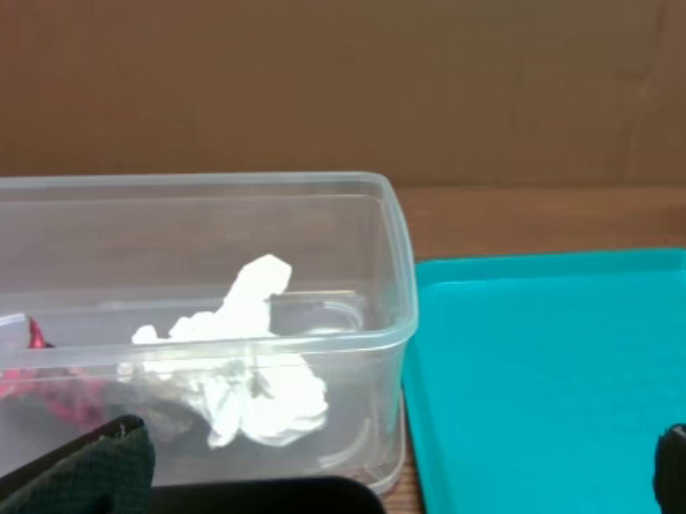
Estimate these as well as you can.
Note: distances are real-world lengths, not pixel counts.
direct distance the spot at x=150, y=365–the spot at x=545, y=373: 24.3 cm
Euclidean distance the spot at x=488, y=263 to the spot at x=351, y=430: 21.9 cm
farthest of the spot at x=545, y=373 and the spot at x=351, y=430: the spot at x=545, y=373
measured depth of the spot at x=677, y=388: 31.7 cm
